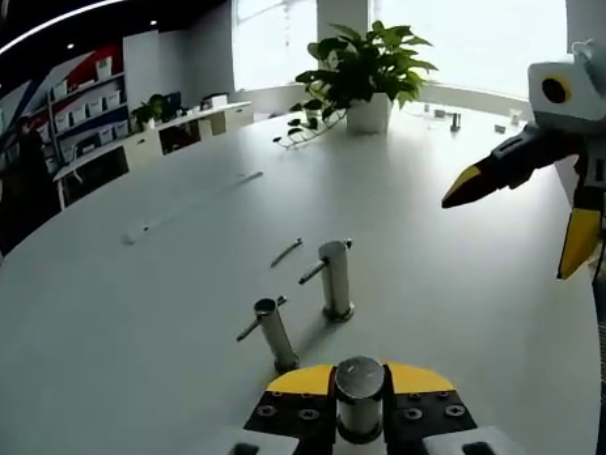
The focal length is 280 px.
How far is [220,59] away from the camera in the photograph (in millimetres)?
3776

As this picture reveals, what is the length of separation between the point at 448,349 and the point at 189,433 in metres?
0.20

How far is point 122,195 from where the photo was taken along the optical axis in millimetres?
607

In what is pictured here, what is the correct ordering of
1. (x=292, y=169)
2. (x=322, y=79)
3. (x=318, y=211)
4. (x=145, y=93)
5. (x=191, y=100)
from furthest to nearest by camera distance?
1. (x=191, y=100)
2. (x=145, y=93)
3. (x=322, y=79)
4. (x=292, y=169)
5. (x=318, y=211)

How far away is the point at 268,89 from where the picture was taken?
3385mm

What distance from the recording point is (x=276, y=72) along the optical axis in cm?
322.6

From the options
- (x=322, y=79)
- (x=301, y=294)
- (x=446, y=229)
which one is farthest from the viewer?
(x=322, y=79)

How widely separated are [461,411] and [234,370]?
0.17 meters

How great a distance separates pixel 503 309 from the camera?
0.611 feet

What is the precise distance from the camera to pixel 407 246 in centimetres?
28.5

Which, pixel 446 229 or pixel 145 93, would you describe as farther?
pixel 145 93

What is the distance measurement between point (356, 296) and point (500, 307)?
131 millimetres

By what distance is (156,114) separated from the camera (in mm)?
2722

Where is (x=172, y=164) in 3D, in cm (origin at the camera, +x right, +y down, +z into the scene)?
(-41.1, -19.7, 78.0)

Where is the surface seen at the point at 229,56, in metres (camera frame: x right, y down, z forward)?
(-1.251, -2.628, 3.634)

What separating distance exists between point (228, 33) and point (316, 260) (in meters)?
4.58

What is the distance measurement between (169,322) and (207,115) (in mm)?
3476

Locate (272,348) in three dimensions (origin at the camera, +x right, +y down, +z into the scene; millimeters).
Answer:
(-22, 77, 166)

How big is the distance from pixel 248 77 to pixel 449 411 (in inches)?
169.20

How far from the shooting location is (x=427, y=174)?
46.5 centimetres

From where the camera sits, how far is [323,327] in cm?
20.8

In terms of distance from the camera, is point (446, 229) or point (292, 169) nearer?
point (446, 229)

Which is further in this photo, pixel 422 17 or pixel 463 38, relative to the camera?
pixel 422 17
